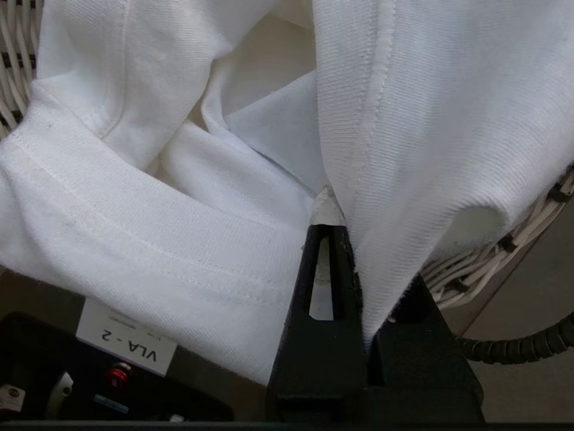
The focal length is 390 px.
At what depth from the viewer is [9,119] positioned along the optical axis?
271 millimetres

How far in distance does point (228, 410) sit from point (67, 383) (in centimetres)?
17.1

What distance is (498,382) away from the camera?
613 mm

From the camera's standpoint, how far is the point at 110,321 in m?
0.368

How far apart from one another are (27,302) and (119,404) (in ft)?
0.447

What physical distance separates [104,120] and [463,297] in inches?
8.92

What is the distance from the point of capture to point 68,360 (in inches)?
15.92

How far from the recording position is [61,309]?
38.4cm

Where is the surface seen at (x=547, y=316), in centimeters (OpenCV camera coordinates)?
(40.0, 15.5, 56.4)

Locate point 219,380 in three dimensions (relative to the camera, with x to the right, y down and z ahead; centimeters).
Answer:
(-6.4, 15.9, 38.1)

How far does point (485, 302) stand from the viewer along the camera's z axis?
573 mm

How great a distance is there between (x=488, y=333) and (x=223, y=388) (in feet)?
1.401

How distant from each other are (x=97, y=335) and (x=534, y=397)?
664 mm

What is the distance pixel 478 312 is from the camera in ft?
1.890

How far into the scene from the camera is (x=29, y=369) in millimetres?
422

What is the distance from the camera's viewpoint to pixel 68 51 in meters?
0.179

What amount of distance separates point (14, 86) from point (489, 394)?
740mm

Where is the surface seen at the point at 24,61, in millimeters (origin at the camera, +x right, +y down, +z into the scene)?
(-179, -105, 280)
